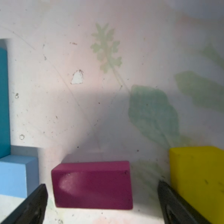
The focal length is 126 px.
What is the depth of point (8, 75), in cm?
11.2
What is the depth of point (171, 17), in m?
0.09
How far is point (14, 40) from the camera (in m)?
0.11
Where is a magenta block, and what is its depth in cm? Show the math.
Position in the image: (92, 185)
Edges: (52, 188), (131, 185)
Apparent size = sqrt((131 - 52)**2 + (188 - 185)**2) = 79 px
Real size ~ 5.8 cm
Depth = focal length * real size / apparent size = 126 * 5.8 / 79 = 9.3 cm
